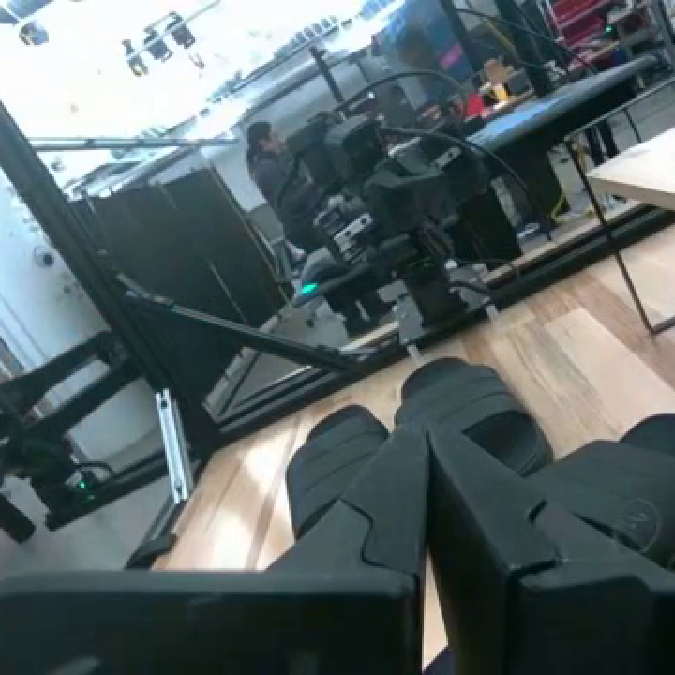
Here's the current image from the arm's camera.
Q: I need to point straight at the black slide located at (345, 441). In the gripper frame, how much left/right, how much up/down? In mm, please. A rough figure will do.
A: 28 millimetres left, then 202 millimetres down
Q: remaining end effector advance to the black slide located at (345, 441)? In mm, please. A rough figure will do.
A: roughly 354 millimetres
